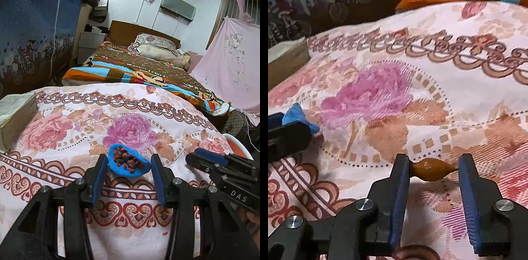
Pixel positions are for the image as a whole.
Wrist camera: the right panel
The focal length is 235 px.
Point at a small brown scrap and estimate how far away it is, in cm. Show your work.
Pixel: (432, 169)
Edge pixels: (432, 181), (434, 158)
Size in pixels = √((434 − 432)² + (181 − 158)²) = 23 px
Real size ≈ 1.2 cm
Distance = focal length × real size ÷ size in pixels = 235 × 1.2 ÷ 23 = 12.3 cm
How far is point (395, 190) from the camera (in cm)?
8.7
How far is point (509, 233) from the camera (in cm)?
6.4
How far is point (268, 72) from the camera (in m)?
0.257
